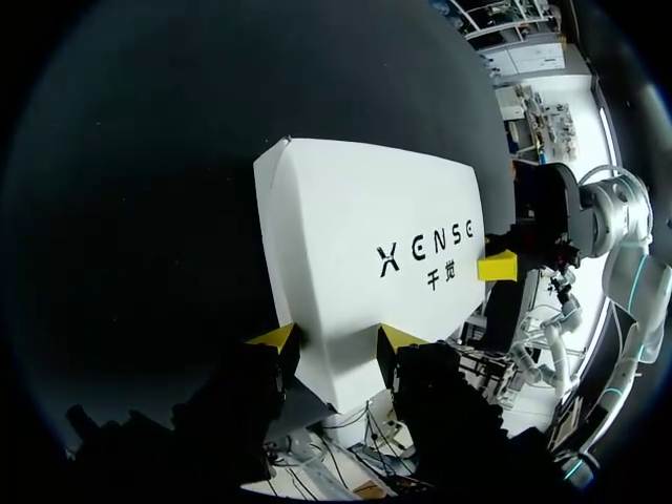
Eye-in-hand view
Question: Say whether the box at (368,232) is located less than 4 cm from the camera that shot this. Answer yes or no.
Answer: no

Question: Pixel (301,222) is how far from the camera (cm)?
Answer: 9 cm or so.

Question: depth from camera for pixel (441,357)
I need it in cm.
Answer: Somewhere near 7 cm.

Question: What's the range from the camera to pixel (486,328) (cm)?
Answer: The camera is 103 cm from pixel (486,328).

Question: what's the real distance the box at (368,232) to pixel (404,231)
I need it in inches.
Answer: About 1 in, straight-line.

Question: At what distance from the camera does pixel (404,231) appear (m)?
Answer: Estimated at 0.12 m.

